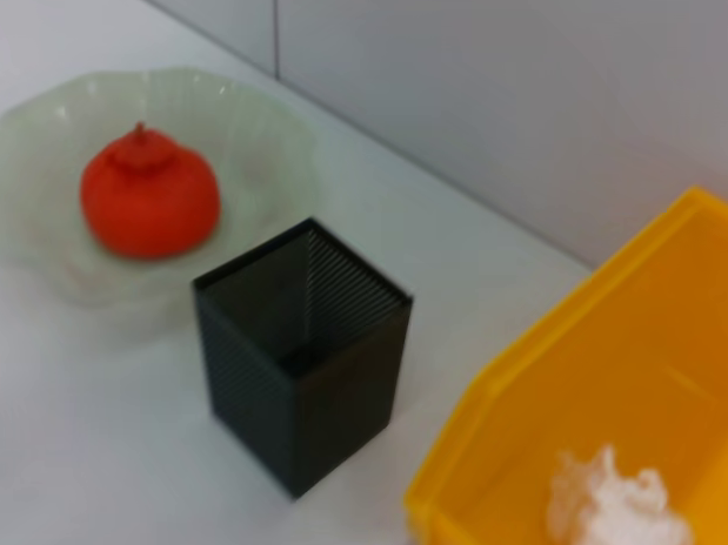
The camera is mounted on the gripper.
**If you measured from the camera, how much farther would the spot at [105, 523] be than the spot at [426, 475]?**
Approx. 51 millimeters.

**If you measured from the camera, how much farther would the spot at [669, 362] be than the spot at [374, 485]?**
Approx. 63 millimeters.

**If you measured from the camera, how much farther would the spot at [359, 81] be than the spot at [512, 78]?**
Approx. 98 millimeters.

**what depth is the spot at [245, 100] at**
Approx. 514 millimeters.

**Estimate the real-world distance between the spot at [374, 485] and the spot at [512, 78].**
Approx. 267 millimeters.

